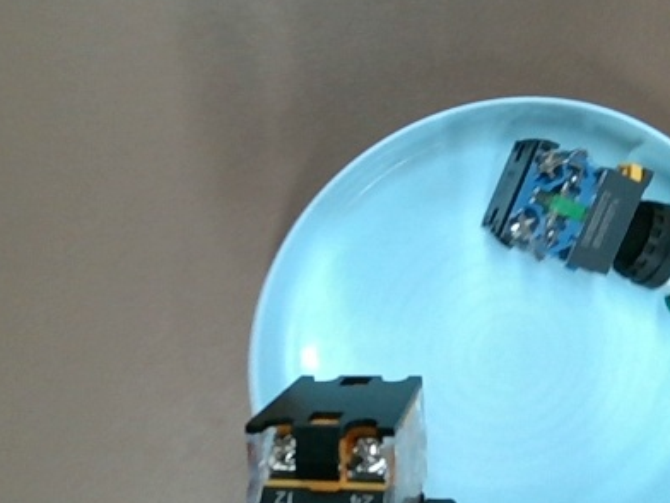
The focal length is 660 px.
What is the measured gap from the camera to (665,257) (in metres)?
0.202

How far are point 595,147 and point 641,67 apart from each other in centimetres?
3.6

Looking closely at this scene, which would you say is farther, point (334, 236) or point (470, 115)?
point (334, 236)

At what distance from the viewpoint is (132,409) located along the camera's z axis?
9.83 inches

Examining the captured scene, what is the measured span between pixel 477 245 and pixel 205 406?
0.382 ft

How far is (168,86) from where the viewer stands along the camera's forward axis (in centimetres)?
22.7

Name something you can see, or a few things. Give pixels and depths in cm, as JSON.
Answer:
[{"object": "orange switch", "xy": [334, 473], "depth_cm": 11.4}]

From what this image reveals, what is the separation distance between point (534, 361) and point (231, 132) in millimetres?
137

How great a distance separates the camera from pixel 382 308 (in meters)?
0.238

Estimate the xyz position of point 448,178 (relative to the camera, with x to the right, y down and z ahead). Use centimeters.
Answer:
(3.9, -2.5, 22.7)

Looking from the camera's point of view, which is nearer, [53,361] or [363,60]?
[363,60]

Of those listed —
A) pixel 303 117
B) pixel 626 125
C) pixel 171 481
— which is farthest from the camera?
pixel 171 481

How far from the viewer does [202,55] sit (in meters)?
0.225

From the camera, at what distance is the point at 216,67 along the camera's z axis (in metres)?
0.225

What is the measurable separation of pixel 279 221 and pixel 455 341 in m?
0.077

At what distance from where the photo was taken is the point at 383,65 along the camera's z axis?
0.224 metres

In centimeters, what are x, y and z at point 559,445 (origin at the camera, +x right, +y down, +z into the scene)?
(8.8, 7.6, 25.0)

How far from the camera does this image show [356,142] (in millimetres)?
230
